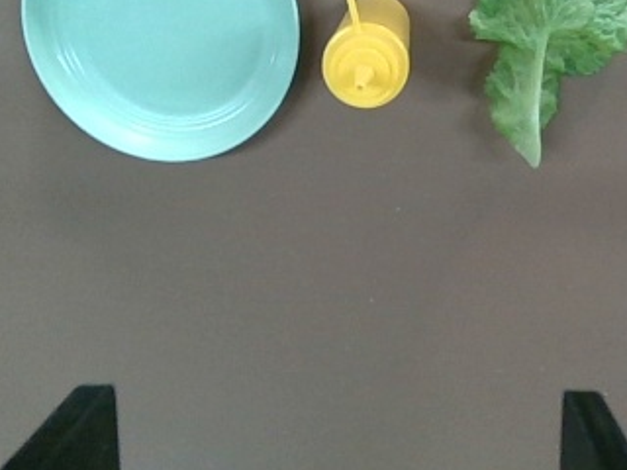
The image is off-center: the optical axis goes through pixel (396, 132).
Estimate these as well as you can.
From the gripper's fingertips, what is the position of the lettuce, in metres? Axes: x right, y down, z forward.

0.125, -0.150, 0.358

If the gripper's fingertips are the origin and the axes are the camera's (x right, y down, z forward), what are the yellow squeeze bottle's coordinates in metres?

-0.005, -0.104, 0.242

